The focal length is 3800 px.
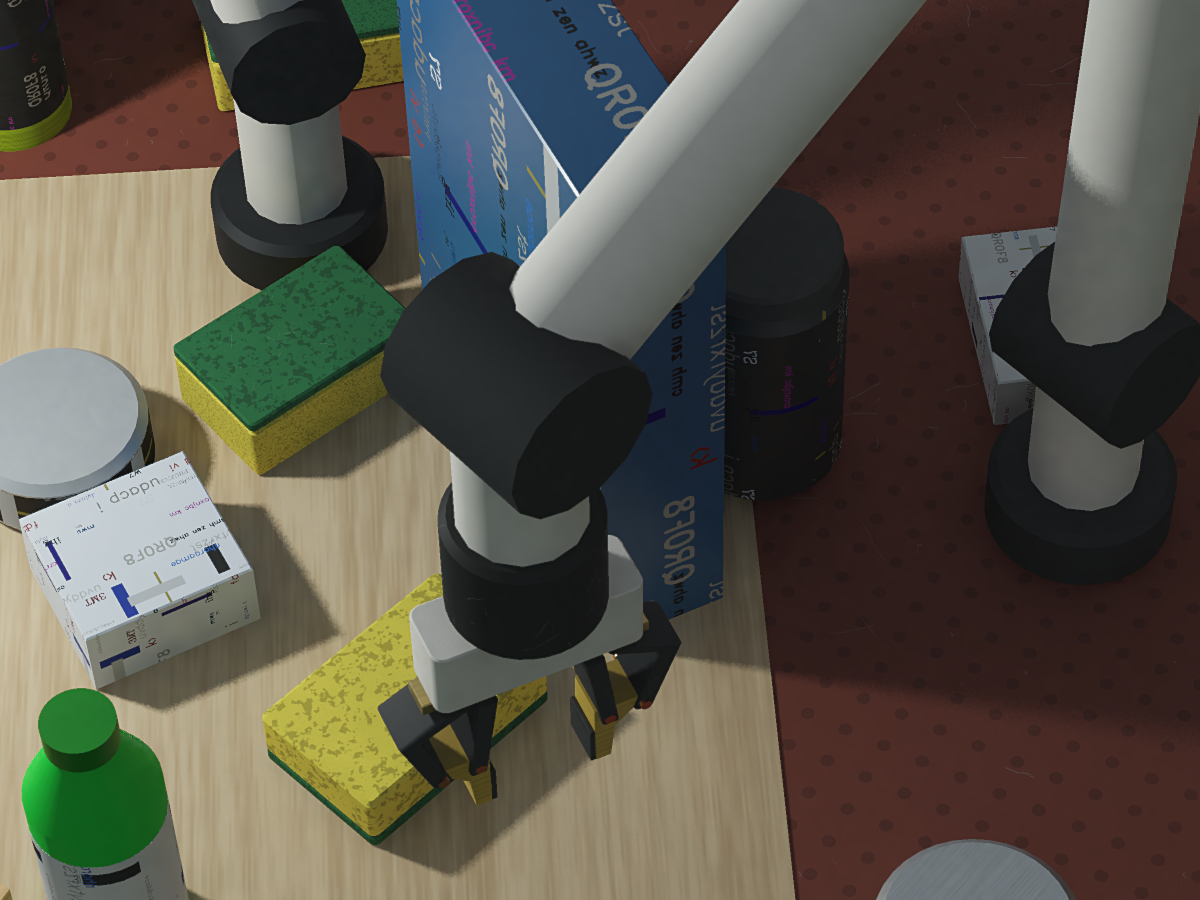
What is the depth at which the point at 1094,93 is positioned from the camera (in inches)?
57.41

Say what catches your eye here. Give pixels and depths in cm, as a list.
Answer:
- box [140, 569]: 162.9 cm
- can [67, 428]: 168.0 cm

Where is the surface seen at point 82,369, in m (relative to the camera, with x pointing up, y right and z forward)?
(0.036, -0.231, 1.701)

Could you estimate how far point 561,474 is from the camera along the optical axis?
50.01 inches

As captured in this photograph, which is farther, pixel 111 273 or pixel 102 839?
pixel 111 273

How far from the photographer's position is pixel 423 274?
170.9cm

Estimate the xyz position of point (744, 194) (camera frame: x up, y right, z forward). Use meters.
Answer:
(0.085, 0.048, 1.264)

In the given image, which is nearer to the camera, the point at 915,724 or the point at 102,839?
the point at 102,839

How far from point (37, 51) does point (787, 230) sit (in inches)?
15.84

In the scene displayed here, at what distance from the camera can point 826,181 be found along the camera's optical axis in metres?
1.810

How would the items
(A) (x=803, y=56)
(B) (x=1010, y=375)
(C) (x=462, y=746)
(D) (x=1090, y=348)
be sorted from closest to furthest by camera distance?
(A) (x=803, y=56) < (C) (x=462, y=746) < (D) (x=1090, y=348) < (B) (x=1010, y=375)

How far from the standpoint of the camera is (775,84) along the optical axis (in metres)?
1.253

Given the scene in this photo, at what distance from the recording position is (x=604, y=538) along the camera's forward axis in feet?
4.386

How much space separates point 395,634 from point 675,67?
0.382 m

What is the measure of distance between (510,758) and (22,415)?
0.273m

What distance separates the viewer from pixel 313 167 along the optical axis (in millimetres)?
1725

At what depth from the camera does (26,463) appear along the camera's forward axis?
5.475ft

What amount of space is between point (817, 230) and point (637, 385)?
35.2cm
